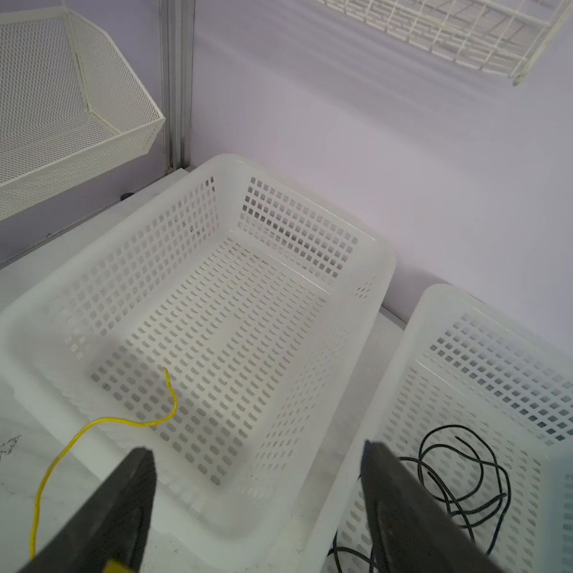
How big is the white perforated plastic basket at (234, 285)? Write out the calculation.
Real size ~ 34.6 cm
Edge pixels: (105, 475), (296, 186)
Size in the image = sqrt((296 - 105)**2 + (475 - 186)**2) = 346 px
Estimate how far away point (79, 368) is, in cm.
33.6
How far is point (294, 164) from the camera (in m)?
0.46
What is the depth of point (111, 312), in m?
0.35
